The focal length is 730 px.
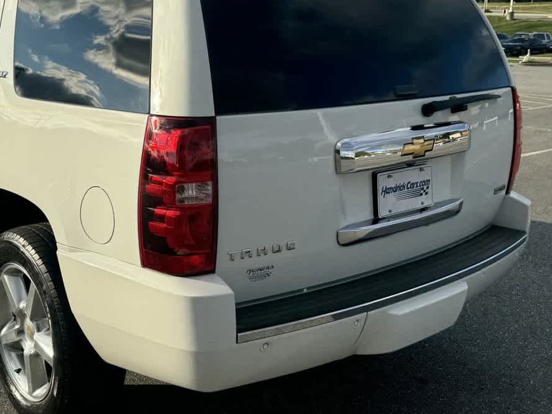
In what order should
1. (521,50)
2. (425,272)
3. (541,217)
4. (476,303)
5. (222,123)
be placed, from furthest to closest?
(521,50) → (541,217) → (476,303) → (425,272) → (222,123)

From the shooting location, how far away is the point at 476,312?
4.52 metres

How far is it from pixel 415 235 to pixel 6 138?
1769 millimetres

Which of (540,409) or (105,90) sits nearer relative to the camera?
(105,90)

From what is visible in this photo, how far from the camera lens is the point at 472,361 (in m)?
3.89

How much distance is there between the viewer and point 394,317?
278 cm

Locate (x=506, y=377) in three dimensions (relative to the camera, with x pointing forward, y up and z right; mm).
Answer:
(3724, -845, 1138)

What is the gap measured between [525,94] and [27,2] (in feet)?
60.2

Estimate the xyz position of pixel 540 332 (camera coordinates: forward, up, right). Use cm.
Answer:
(425, -71, 149)

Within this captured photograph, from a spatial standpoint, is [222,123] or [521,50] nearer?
[222,123]

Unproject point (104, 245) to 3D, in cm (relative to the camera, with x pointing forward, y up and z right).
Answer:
(256, -14, -61)

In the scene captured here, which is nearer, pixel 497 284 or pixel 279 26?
pixel 279 26

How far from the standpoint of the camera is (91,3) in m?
2.75

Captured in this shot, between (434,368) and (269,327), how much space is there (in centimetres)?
163

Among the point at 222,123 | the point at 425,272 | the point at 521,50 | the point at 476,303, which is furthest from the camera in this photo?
the point at 521,50

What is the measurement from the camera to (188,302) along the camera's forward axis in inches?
92.6

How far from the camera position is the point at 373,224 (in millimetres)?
2871

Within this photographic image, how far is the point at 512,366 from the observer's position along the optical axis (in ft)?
12.6

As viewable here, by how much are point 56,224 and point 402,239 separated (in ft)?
4.57

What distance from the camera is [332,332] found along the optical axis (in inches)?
104

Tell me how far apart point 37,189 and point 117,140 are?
1.81 feet

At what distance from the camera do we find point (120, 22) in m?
2.60

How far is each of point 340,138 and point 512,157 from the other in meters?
1.36
